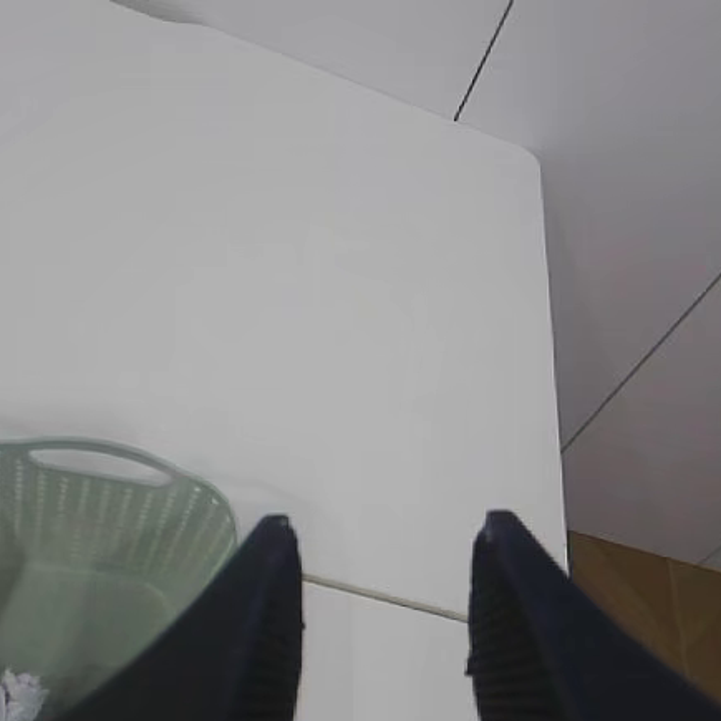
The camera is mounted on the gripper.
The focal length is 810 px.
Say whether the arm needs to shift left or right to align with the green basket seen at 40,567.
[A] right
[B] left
[B] left
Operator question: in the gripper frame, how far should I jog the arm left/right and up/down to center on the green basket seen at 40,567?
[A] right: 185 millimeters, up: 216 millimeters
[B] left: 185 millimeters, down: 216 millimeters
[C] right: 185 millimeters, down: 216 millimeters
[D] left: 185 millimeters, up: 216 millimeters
[B] left: 185 millimeters, down: 216 millimeters
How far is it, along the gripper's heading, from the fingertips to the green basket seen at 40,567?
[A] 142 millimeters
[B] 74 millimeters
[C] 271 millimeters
[C] 271 millimeters
